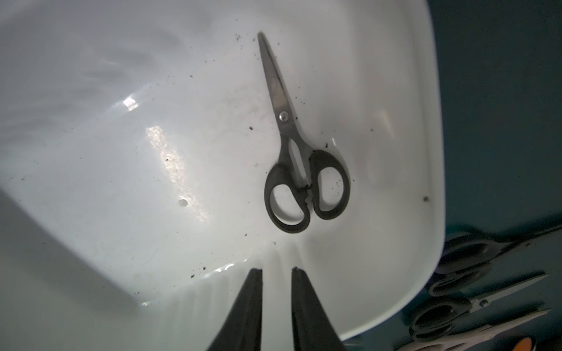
If this image were rotated 180 degrees, which side of the black scissors near (x=471, y=251) would the gripper be on, right or left?
A) right
B) left
=> A) right
If depth keying removed only the more distant of the black scissors near (x=471, y=251) and the black-handled scissors near (x=319, y=160), would the black-handled scissors near (x=319, y=160) disappear from the picture?
A) no
B) yes
=> A) no
With pixel x increasing to the right, is the black scissors near (x=471, y=251)'s x-coordinate minus the image centre's x negative or positive?
A) negative
B) positive
=> B) positive
